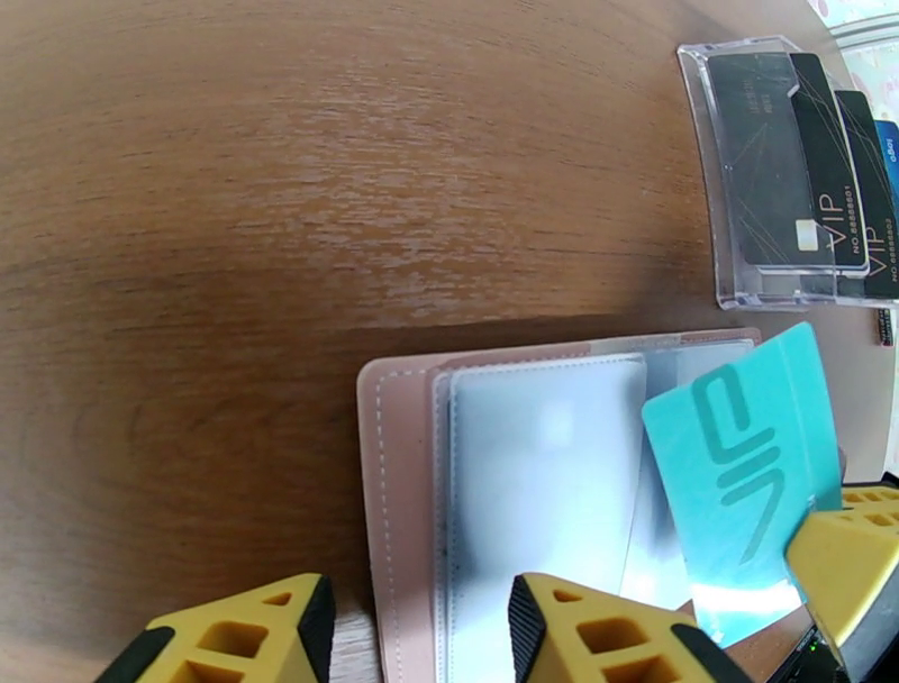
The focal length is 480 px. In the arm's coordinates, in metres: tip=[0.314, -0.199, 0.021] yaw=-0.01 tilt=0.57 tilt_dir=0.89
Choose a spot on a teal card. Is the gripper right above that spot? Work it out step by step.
Teal card: at (743, 460)
Spot straight below the gripper: (424, 566)
Error right in the image ~ 0.071 m
Error up in the image ~ 0.022 m
Image right, in the arm's axes = (cos(yaw), sin(yaw)) = (cos(-0.01), sin(-0.01)) = (1.000, -0.010)
Image up, in the arm's axes = (-sin(yaw), cos(yaw)) = (0.010, 1.000)
Move = error right * image right + error up * image up = 0.071 * (1.000, -0.010) + 0.022 * (0.010, 1.000) = (0.071, 0.021) m
Goal = tip + move = (0.314, -0.199) + (0.071, 0.021) = (0.385, -0.178) m
Distance to move = sqrt(0.071**2 + 0.021**2) = 0.074 m
Lined up (within 0.02 m)? 0.074 >= 0.02, so no
